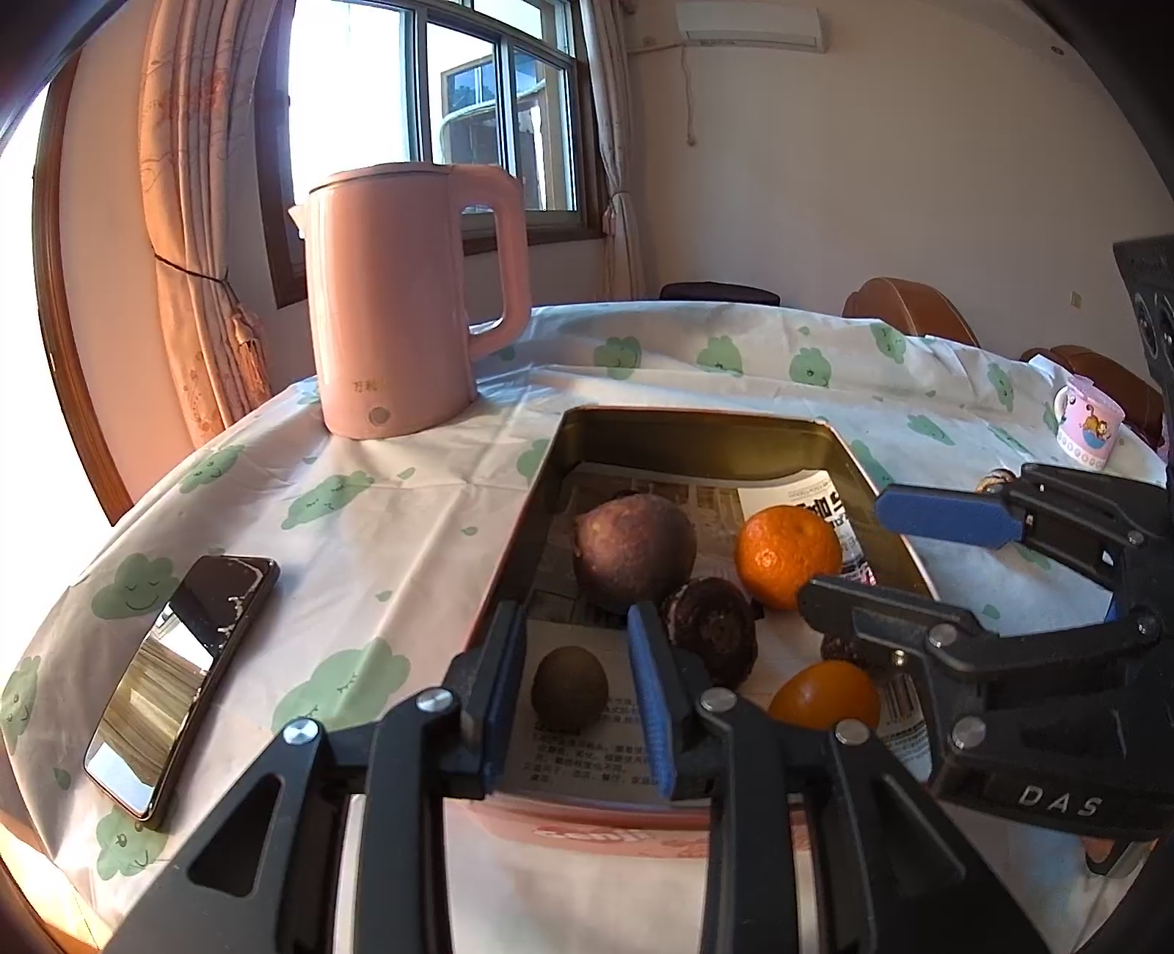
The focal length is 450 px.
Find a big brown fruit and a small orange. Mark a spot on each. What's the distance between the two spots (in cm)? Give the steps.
Big brown fruit: at (635, 547), depth ≈ 15.1 cm
Small orange: at (826, 698), depth ≈ 10.6 cm
Difference across the image ≈ 6.6 cm
Depth difference = 15.1 - 10.6 = 4.5 cm
Total distance = √(difference across the image² + depth difference²) = √(6.6² + 4.5²) = 8.0 cm
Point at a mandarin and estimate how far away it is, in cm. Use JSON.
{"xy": [787, 555], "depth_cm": 15.5}
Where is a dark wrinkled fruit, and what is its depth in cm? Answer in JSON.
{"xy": [712, 632], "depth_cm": 13.8}
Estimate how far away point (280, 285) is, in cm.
76.7
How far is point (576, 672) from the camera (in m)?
0.129
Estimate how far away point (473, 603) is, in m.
0.185
